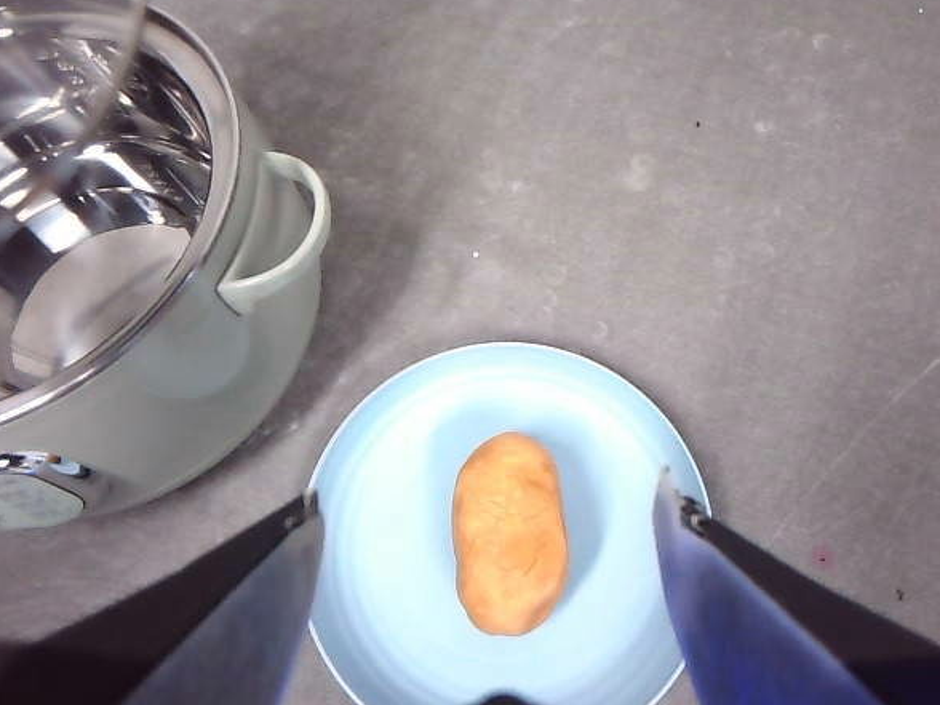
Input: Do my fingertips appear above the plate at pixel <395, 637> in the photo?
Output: yes
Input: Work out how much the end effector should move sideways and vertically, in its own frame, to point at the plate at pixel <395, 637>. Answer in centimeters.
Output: left: 4.6 cm / down: 17.2 cm
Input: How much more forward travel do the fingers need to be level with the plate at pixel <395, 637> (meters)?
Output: ~0.161 m
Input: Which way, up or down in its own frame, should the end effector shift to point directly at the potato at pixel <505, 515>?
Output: down
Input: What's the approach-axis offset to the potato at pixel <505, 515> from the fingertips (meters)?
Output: ~0.154 m
